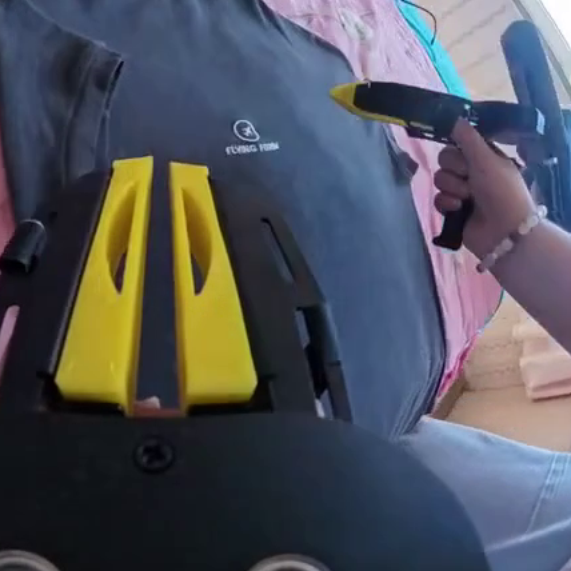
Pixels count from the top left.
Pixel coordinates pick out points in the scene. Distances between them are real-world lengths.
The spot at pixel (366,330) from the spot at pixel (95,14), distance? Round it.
16 inches.
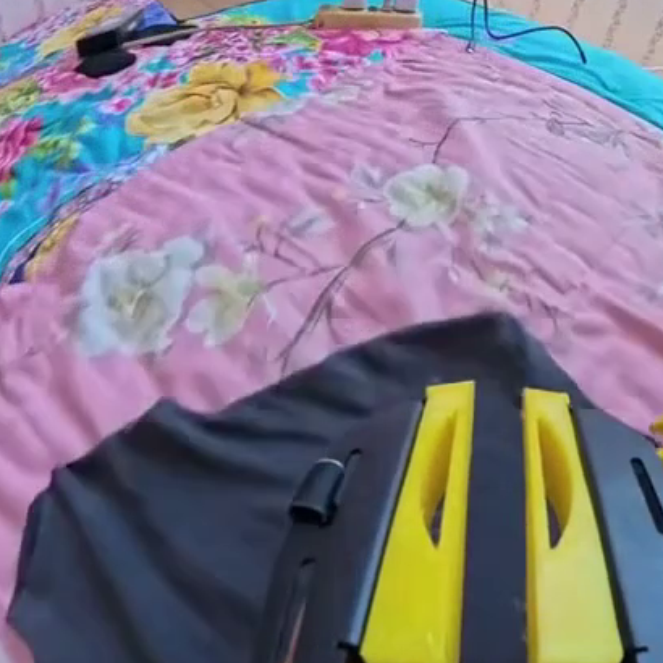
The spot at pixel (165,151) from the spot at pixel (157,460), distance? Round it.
15 inches.
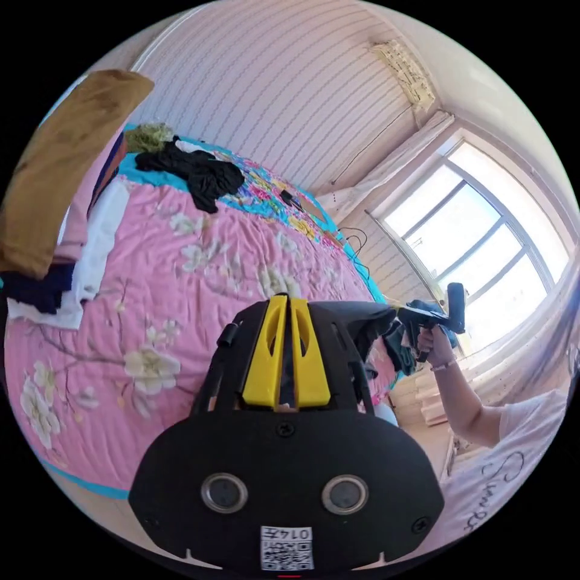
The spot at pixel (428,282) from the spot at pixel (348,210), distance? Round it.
52 inches.
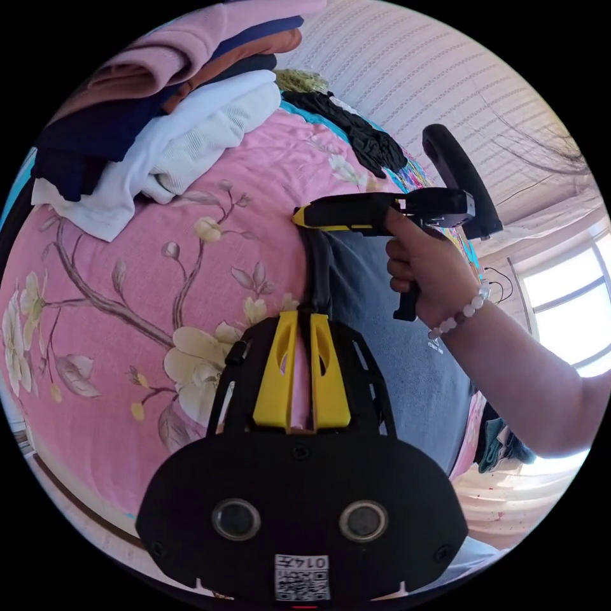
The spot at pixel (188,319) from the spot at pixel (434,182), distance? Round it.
72 inches.
